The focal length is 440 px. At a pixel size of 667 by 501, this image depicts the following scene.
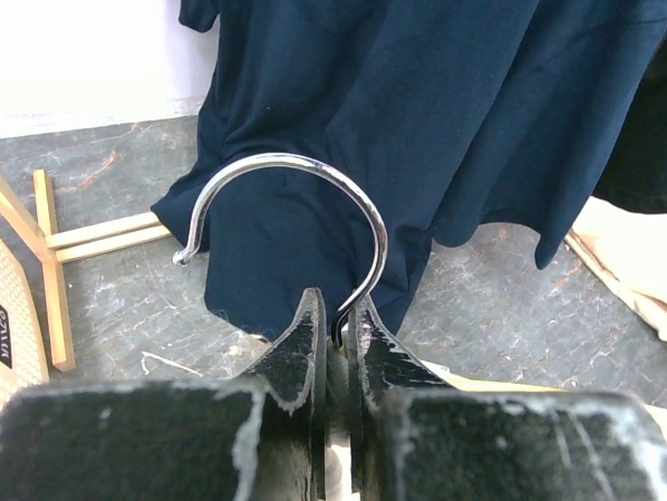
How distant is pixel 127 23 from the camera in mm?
551

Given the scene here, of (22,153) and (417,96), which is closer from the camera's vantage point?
(417,96)

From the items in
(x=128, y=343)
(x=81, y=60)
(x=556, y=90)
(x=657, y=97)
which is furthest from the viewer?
(x=81, y=60)

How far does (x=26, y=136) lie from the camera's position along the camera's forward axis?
0.617 m

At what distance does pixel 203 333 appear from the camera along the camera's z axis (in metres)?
0.484

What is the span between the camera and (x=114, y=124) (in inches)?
25.56

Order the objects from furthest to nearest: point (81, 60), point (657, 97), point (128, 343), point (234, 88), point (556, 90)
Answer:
point (81, 60)
point (234, 88)
point (128, 343)
point (657, 97)
point (556, 90)

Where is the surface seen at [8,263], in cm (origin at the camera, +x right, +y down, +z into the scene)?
(-32.5, 1.3, 44.1)

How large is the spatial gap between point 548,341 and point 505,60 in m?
0.374

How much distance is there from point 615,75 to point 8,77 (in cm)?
68.0

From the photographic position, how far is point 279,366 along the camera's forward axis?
0.280ft

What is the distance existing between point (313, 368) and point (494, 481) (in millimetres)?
58

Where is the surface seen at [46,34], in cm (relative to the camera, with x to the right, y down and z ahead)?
(-35.4, -26.7, 53.7)

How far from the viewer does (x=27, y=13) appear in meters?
0.515

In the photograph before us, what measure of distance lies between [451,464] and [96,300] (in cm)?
53.6

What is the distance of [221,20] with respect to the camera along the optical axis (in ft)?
1.469

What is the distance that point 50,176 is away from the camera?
22.92 inches

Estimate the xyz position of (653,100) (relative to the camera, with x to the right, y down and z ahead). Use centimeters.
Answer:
(25.4, -11.9, 33.2)

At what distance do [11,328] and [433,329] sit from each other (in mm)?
419

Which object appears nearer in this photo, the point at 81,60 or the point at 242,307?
the point at 242,307

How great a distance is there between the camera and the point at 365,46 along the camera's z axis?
38.5 cm

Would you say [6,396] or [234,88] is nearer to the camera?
[6,396]

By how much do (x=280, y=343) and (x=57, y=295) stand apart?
0.461 meters
